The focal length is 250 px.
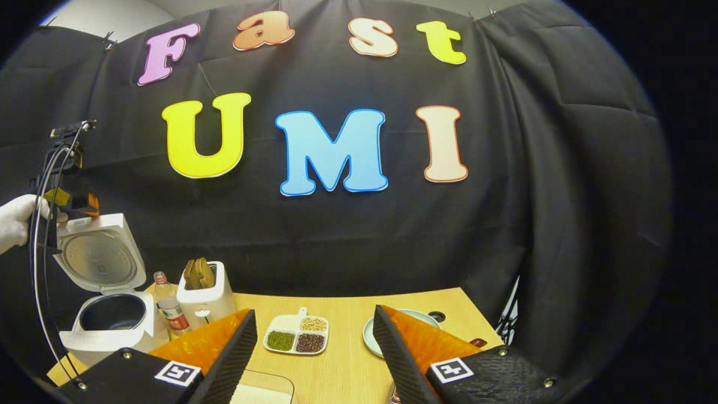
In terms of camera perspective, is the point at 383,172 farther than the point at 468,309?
Yes

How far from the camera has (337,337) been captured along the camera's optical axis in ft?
1.69

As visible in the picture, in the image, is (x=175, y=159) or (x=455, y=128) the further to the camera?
(x=455, y=128)

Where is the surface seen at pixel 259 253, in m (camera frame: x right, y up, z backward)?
(-0.324, -0.193, -0.733)

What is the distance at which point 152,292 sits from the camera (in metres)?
0.57

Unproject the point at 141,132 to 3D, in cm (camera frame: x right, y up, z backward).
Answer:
(-75.9, 30.4, -57.0)

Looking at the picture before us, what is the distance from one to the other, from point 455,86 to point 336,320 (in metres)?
0.99

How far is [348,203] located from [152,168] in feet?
2.32

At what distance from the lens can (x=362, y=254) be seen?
31.38 inches

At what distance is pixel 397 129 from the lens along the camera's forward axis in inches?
30.20

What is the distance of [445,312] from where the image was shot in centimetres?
60.9

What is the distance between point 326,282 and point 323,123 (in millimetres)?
603

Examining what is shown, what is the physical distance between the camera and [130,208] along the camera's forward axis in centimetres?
59.1

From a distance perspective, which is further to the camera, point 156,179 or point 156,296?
point 156,179

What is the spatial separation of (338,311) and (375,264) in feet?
0.78

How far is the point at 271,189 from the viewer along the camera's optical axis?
0.71m

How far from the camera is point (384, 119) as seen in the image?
75.6 cm
